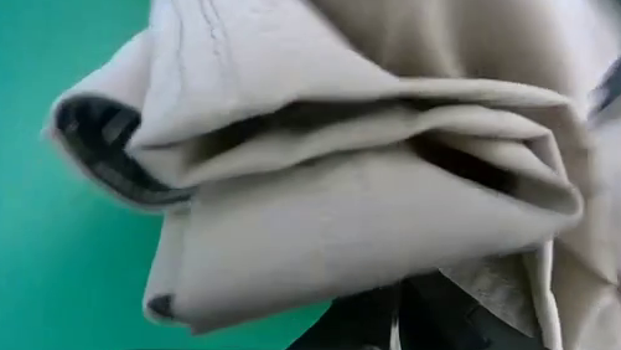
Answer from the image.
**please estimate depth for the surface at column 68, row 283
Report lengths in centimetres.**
around 19.3cm

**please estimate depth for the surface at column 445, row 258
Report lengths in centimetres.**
around 7.4cm

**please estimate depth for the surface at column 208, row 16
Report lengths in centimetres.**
around 8.4cm

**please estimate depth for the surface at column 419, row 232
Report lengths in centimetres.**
around 7.3cm

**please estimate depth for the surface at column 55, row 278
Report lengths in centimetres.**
around 19.2cm

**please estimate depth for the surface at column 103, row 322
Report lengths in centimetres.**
around 19.6cm

